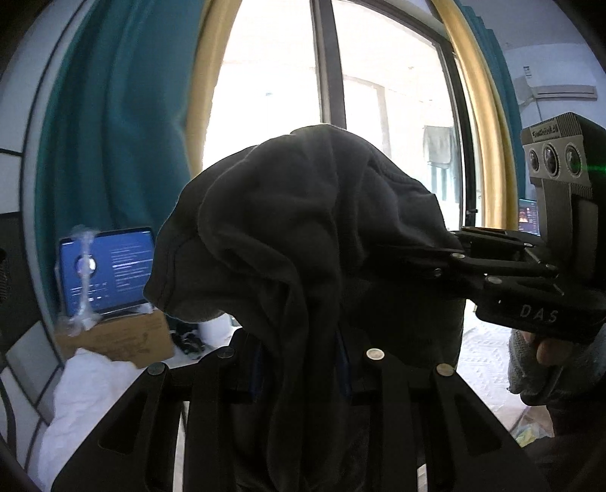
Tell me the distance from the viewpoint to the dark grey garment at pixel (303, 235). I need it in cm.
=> 9.0 cm
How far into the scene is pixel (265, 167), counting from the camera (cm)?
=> 9.0 cm
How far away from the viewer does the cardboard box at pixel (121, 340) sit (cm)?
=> 32.1 cm
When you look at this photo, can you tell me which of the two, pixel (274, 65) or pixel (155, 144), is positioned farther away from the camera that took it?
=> pixel (274, 65)
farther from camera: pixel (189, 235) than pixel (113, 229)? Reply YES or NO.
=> NO
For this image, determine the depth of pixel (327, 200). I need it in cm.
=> 9.6 cm
